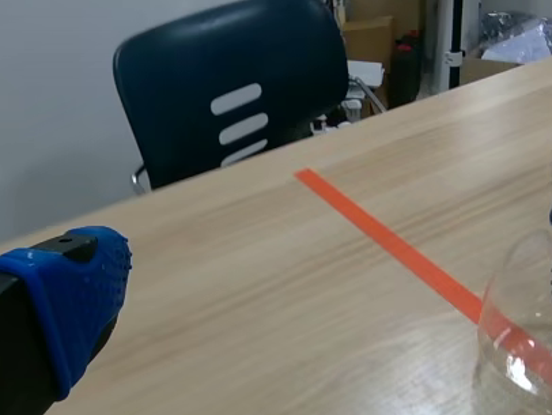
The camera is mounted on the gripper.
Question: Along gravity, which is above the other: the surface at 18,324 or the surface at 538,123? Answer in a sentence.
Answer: The surface at 18,324 is higher.

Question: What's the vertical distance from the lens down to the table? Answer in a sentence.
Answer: The camera is at 272 mm.

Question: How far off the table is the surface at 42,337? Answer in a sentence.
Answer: It's 212 mm up.

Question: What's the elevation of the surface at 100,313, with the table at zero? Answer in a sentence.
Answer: Its height is 205 mm.

